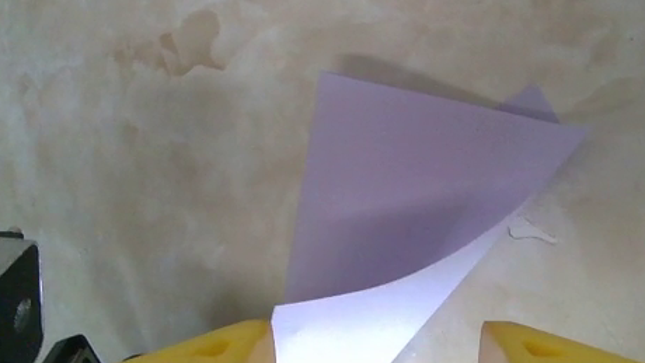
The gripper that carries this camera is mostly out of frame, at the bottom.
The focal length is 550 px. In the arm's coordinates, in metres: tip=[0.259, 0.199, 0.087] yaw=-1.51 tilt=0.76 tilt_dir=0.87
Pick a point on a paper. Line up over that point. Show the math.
Paper: pixel (417, 180)
Spot straight below the gripper: (529, 273)
Offset right in the picture: about -0.036 m
Offset up in the picture: about 0.026 m
Picture right, in the arm's axes = (cos(yaw), sin(yaw)) = (cos(-1.51), sin(-1.51)) = (0.061, -0.998)
Picture up, in the arm's axes = (-sin(yaw), cos(yaw)) = (0.998, 0.061)
Move = offset right * picture right + offset up * picture up = -0.036 * (0.061, -0.998) + 0.026 * (0.998, 0.061) = (0.024, 0.038) m
Goal = tip + move = (0.259, 0.199) + (0.024, 0.038) = (0.283, 0.237) m
Distance to move = sqrt(0.024^2 + 0.038^2) = 0.045 m
Already lined up (within 0.02 m)? 0.045 >= 0.02, so no
